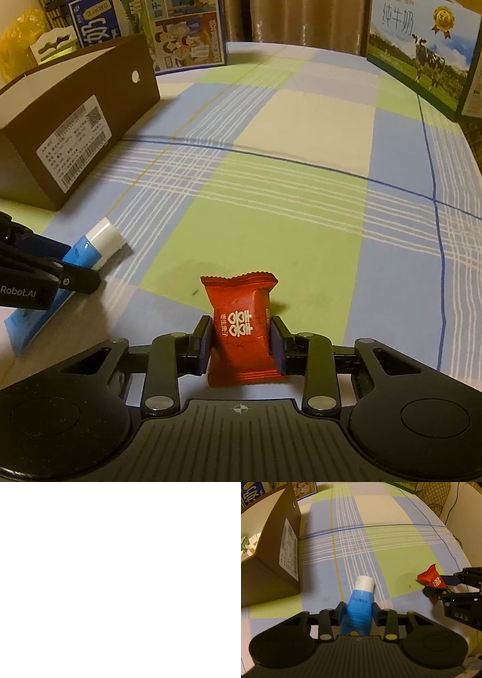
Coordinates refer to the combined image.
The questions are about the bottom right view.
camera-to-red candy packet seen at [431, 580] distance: 165 mm
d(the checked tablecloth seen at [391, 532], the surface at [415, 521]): 109 mm
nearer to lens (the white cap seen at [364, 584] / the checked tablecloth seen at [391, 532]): The white cap
